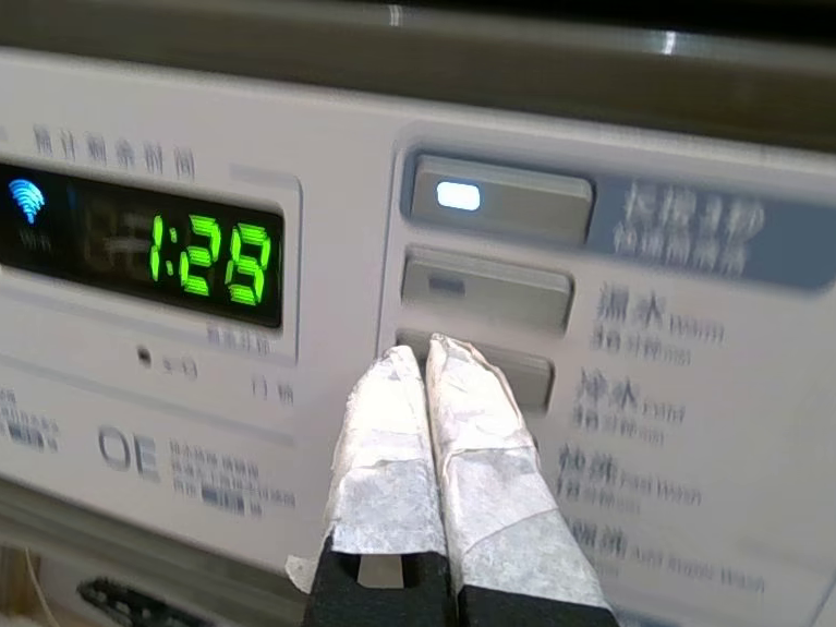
The estimated length of the grey button @ 481,197 is 31 mm.
To fit around the grey button @ 481,197, the fingers should spread 11 mm.
Checking the grey button @ 481,197 against the washing machine, the one with less depth is the grey button.
